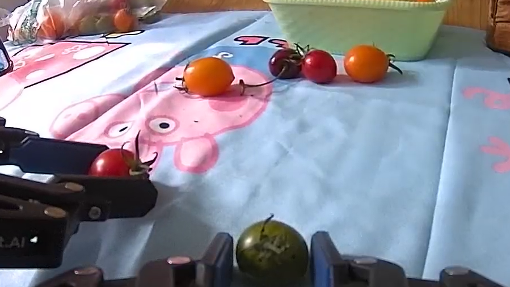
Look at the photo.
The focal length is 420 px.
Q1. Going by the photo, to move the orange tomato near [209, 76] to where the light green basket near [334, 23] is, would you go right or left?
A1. Right.

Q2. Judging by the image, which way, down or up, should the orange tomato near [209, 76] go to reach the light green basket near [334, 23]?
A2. Up.

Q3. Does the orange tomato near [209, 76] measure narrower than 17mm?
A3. No.

